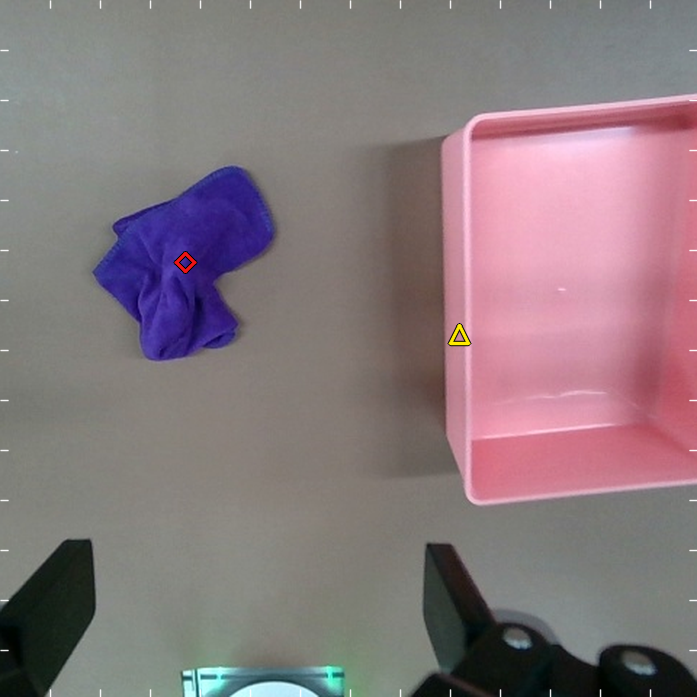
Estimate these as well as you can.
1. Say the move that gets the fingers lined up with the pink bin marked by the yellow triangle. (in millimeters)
146 right and 37 up
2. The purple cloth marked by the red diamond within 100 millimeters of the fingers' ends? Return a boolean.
False
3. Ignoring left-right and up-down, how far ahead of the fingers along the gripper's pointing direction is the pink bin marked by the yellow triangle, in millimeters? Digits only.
314
